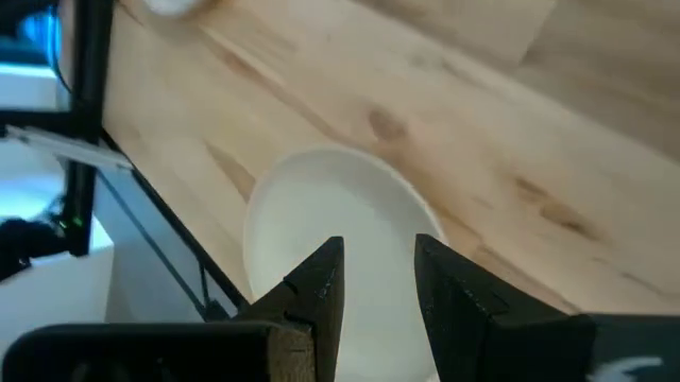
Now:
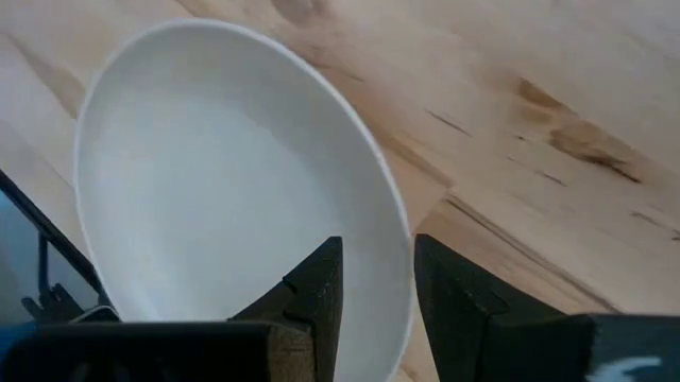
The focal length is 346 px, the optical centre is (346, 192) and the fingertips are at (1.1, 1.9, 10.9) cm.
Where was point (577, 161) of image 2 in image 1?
[558, 226]
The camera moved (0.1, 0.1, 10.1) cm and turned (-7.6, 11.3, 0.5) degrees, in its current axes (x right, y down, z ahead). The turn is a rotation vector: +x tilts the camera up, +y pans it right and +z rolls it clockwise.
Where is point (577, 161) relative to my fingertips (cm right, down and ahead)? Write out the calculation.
In image 1: (558, 226)
Lens distortion: small
Corrected for the turn = (558, 226) rotated by (7.6, -11.3, -0.5) degrees = (473, 177)
Shift in x = 473 - 577 = -104 px
Pixels from centre = 473 - 346 = 127 px
Depth = (focal length · move right - pixels from centre · move ahead) / shift = (346 · 0.1 - 127 · 10.1) / (-104) = (34.6 - 1282.7) / (-104) = -1248.1 / (-104) = 12.0 cm
Right of the camera = (x - centre x) · depth / focal length = (577 - 346) · 12.0 / 346 = 8.0 cm
Down from the camera = (y - centre y) · depth / focal length = (161 - 192) · 12.0 / 346 = -1.1 cm
Offset = (right, down, depth) - fingertips = (8.0, -1.1, 12.0) - (1.1, 1.9, 10.9) = (6.9, -3.0, 1.1) cm
Between the fingers? no
